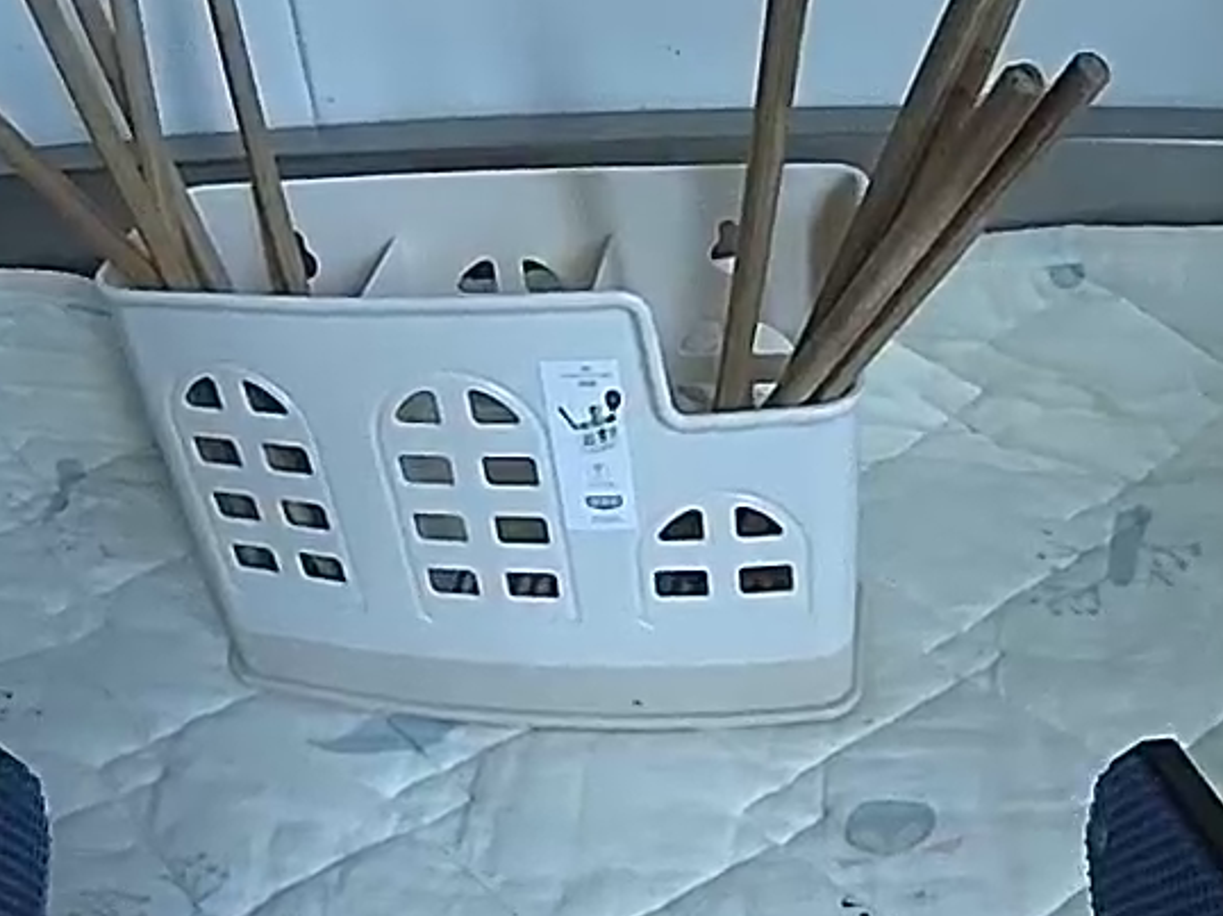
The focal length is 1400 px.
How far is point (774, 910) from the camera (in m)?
0.328
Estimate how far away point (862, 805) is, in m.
0.353
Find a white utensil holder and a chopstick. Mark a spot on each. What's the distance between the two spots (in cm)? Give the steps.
White utensil holder: pixel (453, 478), depth ≈ 35.3 cm
Chopstick: pixel (289, 253), depth ≈ 39.4 cm
Difference in the image plane ≈ 7.9 cm
Depth difference = 39.4 - 35.3 = 4.1 cm
Straight-line distance = √(difference in the image plane² + depth difference²) = √(7.9² + 4.1²) = 8.9 cm
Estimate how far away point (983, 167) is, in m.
0.251
